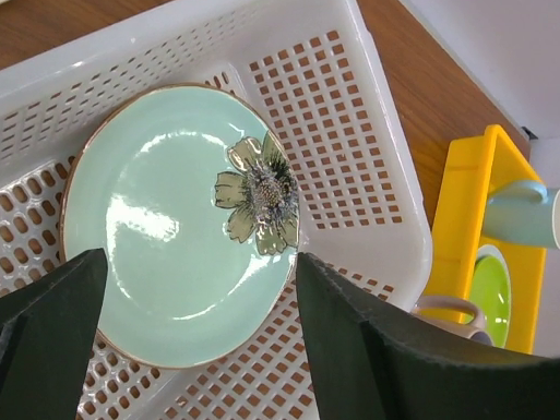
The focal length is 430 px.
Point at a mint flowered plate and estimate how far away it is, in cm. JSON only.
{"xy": [183, 186], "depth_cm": 31.6}
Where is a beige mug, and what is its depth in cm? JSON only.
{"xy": [452, 303], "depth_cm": 44.9}
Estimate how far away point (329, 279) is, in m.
0.113
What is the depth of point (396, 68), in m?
0.508
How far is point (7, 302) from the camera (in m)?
0.096
